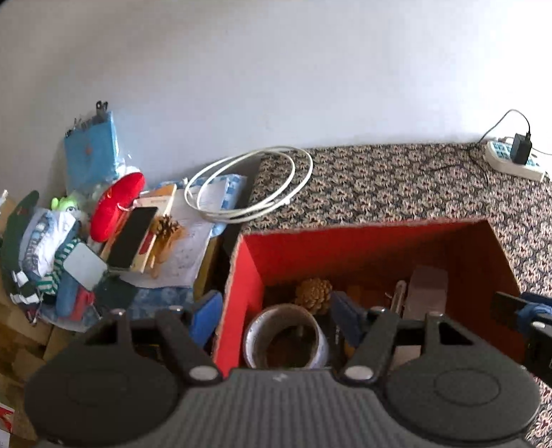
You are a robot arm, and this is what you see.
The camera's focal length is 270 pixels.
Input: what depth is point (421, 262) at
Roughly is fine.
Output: Point (421, 262) lies at roughly 29 centimetres from the camera.
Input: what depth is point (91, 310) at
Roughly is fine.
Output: Point (91, 310) lies at roughly 41 centimetres from the camera.
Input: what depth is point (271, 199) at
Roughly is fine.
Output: Point (271, 199) lies at roughly 48 centimetres from the camera.
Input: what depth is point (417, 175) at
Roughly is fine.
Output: Point (417, 175) lies at roughly 48 centimetres from the camera.
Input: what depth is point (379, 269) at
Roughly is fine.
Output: Point (379, 269) lies at roughly 31 centimetres from the camera.
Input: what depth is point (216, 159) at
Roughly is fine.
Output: Point (216, 159) lies at roughly 67 centimetres from the camera.
